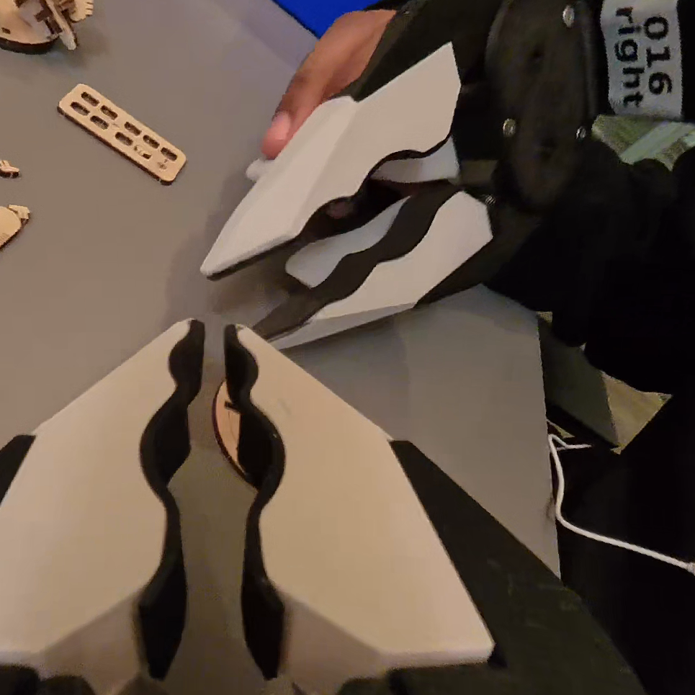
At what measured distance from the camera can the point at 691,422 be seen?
1.061 feet

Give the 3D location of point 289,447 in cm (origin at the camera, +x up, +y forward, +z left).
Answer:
(-1.6, 9.3, 1.1)

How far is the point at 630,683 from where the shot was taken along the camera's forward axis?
67 millimetres

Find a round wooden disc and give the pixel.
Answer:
(232, 423)

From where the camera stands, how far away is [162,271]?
8.36 inches

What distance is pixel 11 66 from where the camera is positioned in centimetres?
21.7

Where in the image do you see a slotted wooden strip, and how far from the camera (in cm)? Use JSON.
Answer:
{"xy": [122, 142], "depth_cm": 23.6}

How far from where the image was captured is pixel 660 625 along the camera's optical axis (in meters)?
0.26

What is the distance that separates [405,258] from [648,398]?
106.1 centimetres

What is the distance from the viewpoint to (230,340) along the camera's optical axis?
0.12 m

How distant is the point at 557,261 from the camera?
39.2 centimetres

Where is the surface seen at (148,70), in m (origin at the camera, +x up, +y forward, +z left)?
(0.135, 0.277, 0.101)

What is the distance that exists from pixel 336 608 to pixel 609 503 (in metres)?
0.29

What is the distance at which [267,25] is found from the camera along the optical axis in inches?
15.28
